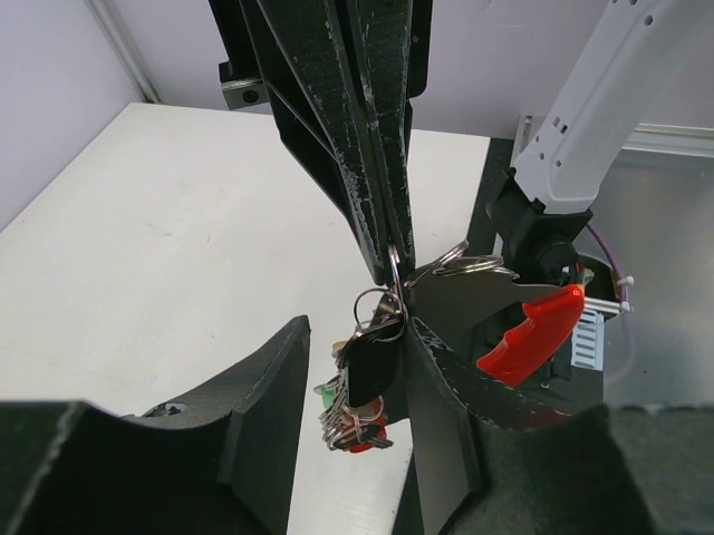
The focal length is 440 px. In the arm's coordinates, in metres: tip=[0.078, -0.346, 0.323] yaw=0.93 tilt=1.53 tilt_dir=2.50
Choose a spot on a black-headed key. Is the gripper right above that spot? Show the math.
Black-headed key: pixel (368, 380)
Where the gripper would land: (355, 326)
Error right in the picture ≈ 0.002 m
Error up in the picture ≈ -0.011 m
Picture right, in the arm's axes = (cos(yaw), sin(yaw)) = (cos(0.93), sin(0.93)) = (0.598, 0.802)
Picture up, in the arm's axes = (-sin(yaw), cos(yaw)) = (-0.802, 0.598)
Move = error right * picture right + error up * picture up = 0.002 * (0.598, 0.802) + (-0.011) * (-0.802, 0.598) = (0.010, -0.005) m
Goal = tip + move = (0.078, -0.346) + (0.010, -0.005) = (0.088, -0.351) m
Distance to move = sqrt(0.010^2 + (-0.005)^2) = 0.011 m
Lined up (within 0.02 m)? 0.011 < 0.02, so yes
